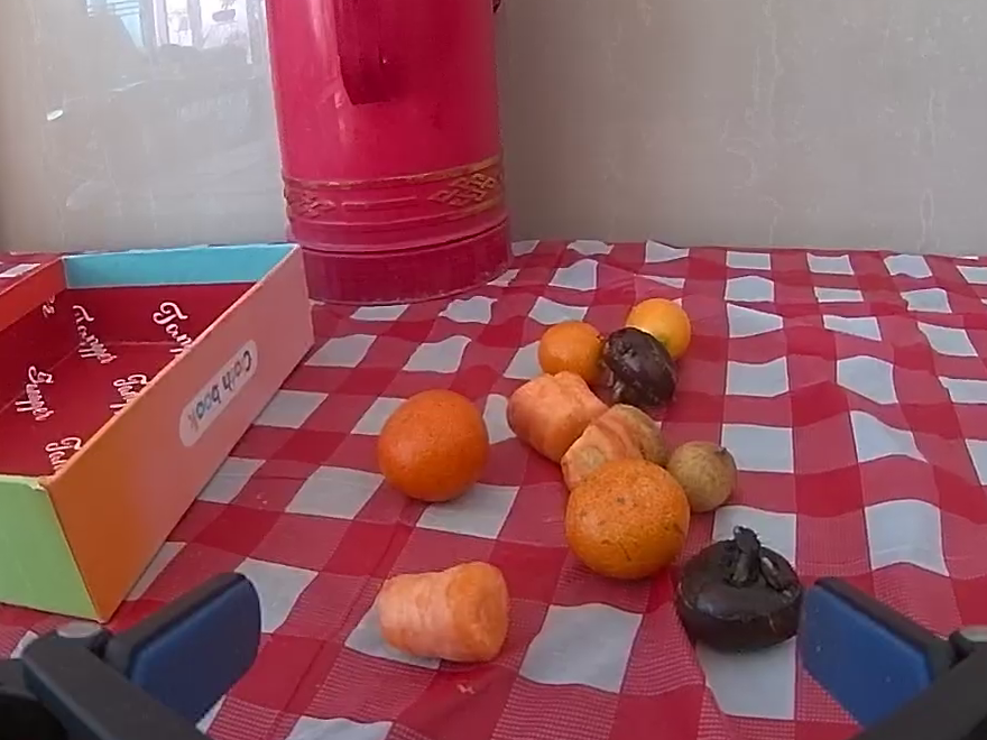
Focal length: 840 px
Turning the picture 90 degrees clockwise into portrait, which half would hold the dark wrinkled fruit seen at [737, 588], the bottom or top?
Bottom.
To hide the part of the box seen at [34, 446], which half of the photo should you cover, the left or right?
Left.
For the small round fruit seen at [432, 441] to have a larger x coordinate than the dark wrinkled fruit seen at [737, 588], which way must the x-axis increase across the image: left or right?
Left.
